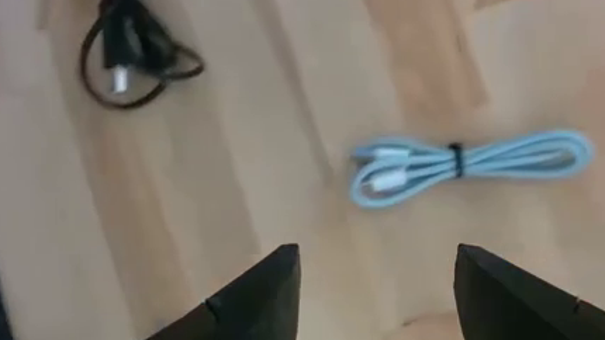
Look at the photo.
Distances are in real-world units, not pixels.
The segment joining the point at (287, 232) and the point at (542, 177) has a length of 13.0 cm.
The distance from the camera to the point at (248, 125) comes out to 24.1 cm.
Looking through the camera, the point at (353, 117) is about 23.4 cm away.
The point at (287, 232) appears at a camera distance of 23.2 cm.
